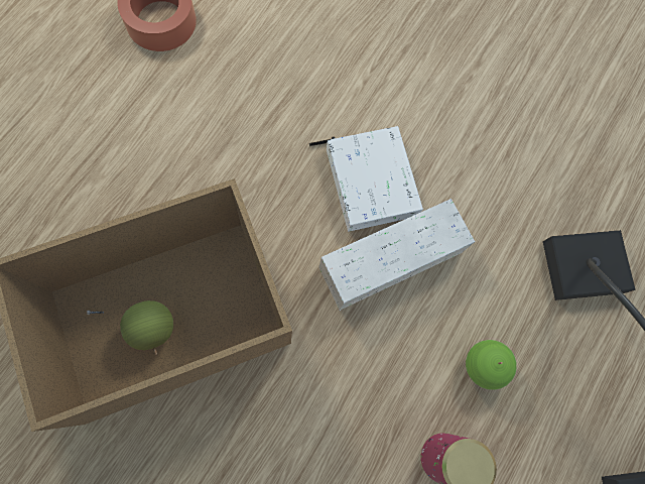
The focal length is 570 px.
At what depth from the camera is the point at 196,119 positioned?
910mm

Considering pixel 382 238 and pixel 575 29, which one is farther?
pixel 575 29

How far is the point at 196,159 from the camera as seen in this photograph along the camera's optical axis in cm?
89.2

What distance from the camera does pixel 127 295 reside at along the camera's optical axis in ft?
2.718

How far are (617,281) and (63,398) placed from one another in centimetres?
78.2

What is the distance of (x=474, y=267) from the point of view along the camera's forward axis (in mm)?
875

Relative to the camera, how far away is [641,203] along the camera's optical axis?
0.920 meters

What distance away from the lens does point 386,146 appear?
88.0 cm

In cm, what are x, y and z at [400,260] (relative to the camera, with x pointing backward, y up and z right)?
(-80.2, -2.6, 10.9)

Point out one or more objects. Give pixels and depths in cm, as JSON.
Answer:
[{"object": "can", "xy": [458, 460], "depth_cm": 68.4}, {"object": "box", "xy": [395, 253], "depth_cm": 80.4}]

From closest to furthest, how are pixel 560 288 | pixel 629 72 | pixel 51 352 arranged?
pixel 51 352 < pixel 560 288 < pixel 629 72

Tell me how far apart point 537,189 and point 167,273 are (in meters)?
0.589

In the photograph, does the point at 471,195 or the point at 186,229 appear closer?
the point at 186,229

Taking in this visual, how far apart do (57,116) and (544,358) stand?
82.8cm

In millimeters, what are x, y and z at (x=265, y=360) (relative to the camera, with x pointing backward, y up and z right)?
(-820, -169, -81)

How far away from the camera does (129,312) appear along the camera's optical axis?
2.502 feet

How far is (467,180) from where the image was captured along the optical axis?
2.990 feet

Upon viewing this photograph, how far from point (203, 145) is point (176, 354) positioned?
1.057ft
